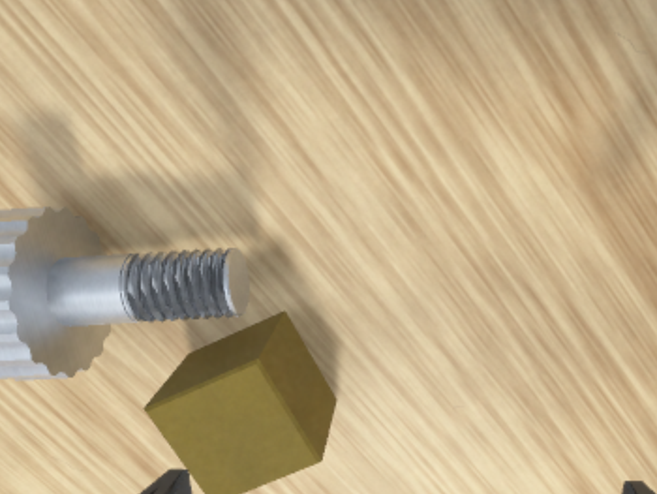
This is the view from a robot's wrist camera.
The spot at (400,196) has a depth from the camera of 18.1cm.
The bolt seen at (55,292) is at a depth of 16.9cm.
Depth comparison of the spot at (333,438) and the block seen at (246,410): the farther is the spot at (333,438).
